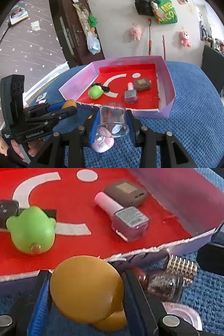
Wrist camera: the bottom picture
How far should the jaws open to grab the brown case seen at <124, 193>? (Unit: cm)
5.0 cm
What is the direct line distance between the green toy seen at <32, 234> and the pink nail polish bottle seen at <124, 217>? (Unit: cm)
10.6 cm
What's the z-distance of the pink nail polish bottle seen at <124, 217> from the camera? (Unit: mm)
250 mm
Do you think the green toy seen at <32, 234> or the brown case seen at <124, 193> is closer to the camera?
the green toy
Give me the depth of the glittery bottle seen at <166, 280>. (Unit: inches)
7.2 in
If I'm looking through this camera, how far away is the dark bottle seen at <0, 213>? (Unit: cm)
22.6 cm
